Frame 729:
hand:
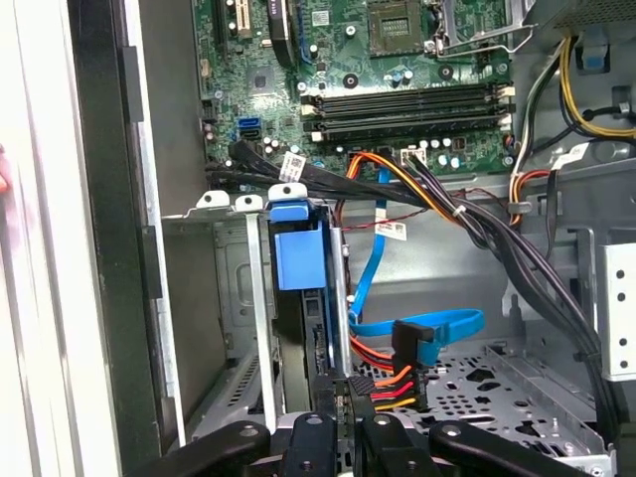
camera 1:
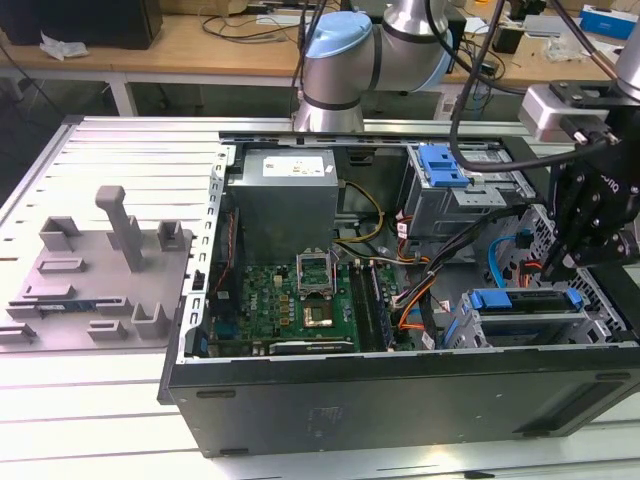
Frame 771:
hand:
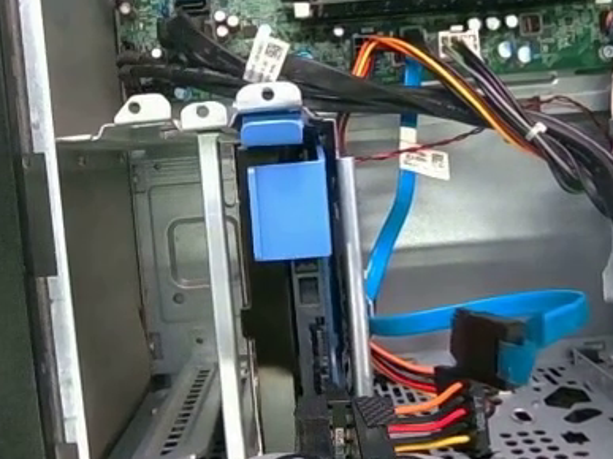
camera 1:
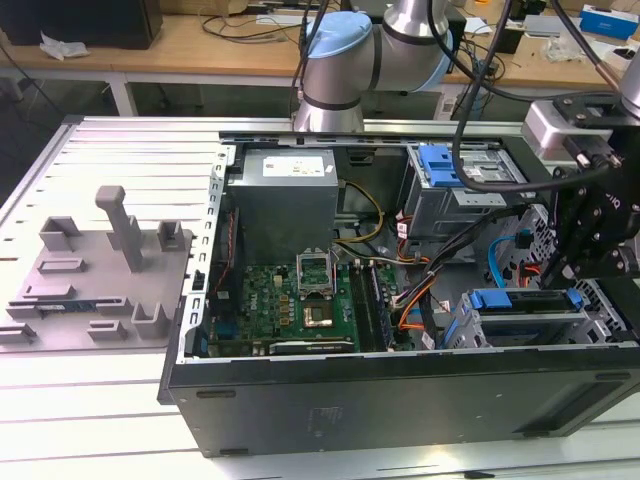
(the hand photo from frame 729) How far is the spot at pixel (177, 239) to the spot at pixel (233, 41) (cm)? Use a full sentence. The distance separating the spot at pixel (177, 239) and the spot at pixel (233, 41) is roughly 17.4 cm.
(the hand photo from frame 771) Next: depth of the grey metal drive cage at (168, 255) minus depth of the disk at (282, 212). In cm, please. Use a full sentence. The grey metal drive cage at (168, 255) sits deeper in the scene than the disk at (282, 212), by 15.5 cm.
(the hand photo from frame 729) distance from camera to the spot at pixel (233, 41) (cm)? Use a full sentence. The camera depth at the spot at pixel (233, 41) is 31.2 cm.
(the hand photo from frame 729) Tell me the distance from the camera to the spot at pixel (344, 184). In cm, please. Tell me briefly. The depth of the spot at pixel (344, 184) is 25.1 cm.
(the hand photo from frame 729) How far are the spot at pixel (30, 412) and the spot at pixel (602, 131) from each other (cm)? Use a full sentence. Between the spot at pixel (30, 412) and the spot at pixel (602, 131), the distance is 52.4 cm.
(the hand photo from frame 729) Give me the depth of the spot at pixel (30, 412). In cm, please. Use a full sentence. The distance from the camera to the spot at pixel (30, 412) is 35.8 cm.
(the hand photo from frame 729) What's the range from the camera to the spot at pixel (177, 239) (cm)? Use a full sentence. The distance between the lens and the spot at pixel (177, 239) is 24.4 cm.
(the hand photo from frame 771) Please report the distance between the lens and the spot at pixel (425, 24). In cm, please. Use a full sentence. The spot at pixel (425, 24) is at a depth of 29.5 cm.
